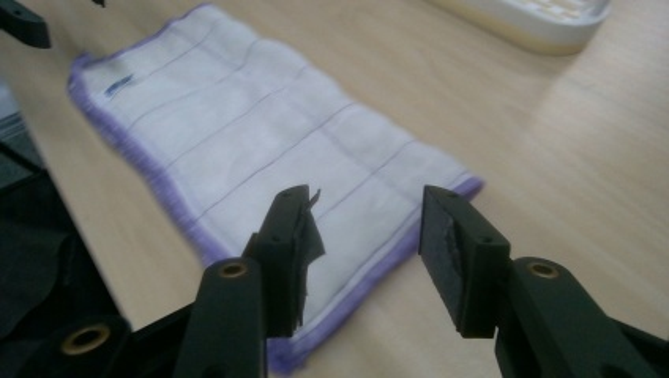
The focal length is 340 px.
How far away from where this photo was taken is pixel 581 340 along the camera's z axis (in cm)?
5.0

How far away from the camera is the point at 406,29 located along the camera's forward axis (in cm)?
28.2

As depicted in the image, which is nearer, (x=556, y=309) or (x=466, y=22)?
(x=556, y=309)

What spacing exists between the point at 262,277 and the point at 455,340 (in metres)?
0.117

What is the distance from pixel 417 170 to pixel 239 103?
128 millimetres

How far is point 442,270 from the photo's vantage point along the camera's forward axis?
0.088 meters

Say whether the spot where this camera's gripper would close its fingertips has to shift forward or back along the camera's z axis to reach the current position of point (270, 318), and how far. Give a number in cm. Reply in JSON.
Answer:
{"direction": "back", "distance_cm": 3.9}

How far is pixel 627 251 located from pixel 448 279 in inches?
5.98

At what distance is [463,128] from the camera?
0.221 metres

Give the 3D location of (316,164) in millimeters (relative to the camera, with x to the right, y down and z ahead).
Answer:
(-10, -15, 206)

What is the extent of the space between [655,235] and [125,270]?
27.3cm

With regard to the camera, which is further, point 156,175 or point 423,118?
point 423,118

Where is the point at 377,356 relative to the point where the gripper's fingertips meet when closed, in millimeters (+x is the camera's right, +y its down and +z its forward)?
(10, 66, 35)

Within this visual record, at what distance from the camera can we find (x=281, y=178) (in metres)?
0.199

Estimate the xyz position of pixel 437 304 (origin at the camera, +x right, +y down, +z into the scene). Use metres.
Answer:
(0.049, 0.054, 0.160)

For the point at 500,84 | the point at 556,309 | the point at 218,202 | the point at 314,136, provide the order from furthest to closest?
the point at 500,84 → the point at 314,136 → the point at 218,202 → the point at 556,309

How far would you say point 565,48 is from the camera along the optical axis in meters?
0.254

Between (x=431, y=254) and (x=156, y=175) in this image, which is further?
(x=156, y=175)

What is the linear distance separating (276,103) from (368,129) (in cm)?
6.6

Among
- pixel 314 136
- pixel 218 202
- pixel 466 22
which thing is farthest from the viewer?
pixel 466 22

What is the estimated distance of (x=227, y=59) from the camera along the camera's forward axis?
26.3 centimetres

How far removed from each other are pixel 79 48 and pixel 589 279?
14.93 inches

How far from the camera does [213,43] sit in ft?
0.903

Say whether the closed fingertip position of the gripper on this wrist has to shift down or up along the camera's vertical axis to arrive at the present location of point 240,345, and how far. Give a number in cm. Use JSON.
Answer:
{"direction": "down", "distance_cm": 1.6}

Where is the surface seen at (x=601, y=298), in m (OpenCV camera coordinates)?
(0.127, 0.052, 0.160)

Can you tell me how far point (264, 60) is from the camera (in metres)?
0.262

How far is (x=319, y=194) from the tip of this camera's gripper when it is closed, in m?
0.081
